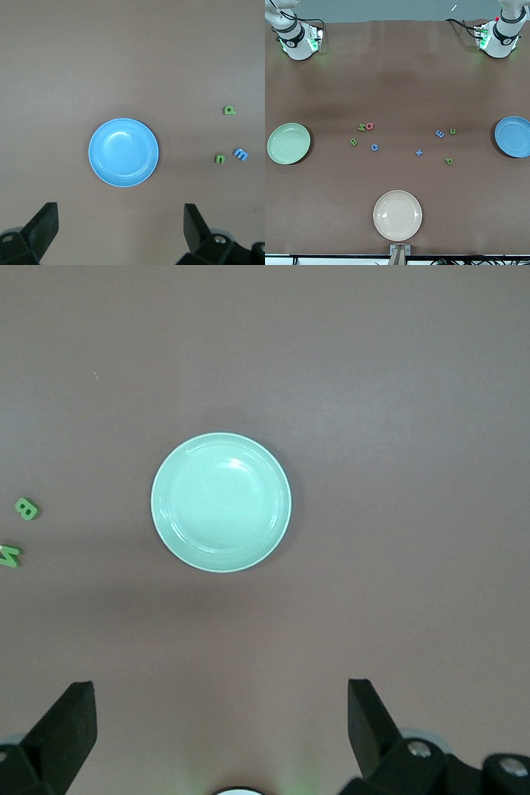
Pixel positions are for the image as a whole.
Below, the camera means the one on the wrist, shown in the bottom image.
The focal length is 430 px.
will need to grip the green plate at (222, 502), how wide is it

I'd put it at 19.9 cm.

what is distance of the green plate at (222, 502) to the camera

About 62.6 cm from the camera.

